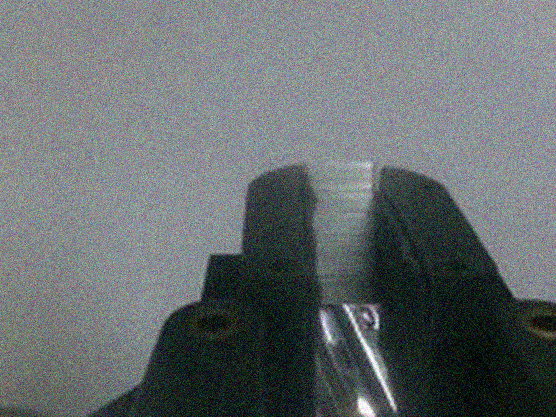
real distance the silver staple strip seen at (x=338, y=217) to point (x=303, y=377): 3.0 cm
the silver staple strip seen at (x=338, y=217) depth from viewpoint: 9.9 cm
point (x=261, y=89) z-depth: 21.5 cm
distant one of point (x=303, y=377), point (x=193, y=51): Point (x=193, y=51)
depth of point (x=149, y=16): 23.4 cm
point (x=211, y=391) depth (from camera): 6.1 cm
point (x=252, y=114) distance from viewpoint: 21.0 cm
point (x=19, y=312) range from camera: 17.5 cm
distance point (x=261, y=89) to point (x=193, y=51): 3.0 cm
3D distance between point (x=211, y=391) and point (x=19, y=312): 13.1 cm
